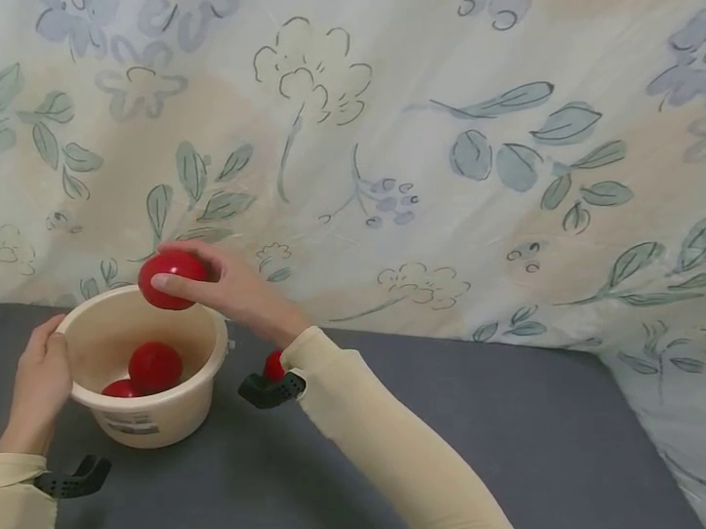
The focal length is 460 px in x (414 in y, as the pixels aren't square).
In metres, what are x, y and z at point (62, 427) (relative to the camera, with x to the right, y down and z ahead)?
(-0.389, 0.244, 0.544)

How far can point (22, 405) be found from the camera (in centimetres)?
36.4

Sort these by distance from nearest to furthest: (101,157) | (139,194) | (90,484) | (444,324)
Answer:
(90,484) → (101,157) → (139,194) → (444,324)

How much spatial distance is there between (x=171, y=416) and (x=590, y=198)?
22.09 inches

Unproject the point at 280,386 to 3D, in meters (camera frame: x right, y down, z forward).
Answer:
(-0.065, 0.122, 0.402)

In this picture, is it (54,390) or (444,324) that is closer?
(54,390)

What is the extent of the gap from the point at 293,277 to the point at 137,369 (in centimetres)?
25.7

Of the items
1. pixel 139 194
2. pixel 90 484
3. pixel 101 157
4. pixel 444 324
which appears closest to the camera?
pixel 90 484

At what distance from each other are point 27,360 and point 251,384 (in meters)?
0.229

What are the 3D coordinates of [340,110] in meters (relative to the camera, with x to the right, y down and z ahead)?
(-0.014, -0.170, 0.479)

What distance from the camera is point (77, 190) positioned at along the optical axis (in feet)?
1.616

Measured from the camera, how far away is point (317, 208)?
1.895ft

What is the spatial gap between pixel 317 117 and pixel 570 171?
0.292 meters

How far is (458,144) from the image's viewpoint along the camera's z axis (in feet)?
1.791

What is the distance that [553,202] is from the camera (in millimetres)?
605

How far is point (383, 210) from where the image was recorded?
0.595m

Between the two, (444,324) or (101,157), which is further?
(444,324)

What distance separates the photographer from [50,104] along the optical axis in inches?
18.00

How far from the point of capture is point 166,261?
0.425 meters

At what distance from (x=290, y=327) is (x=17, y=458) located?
26.9cm

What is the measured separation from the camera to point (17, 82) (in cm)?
42.4

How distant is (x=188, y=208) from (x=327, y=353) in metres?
0.280
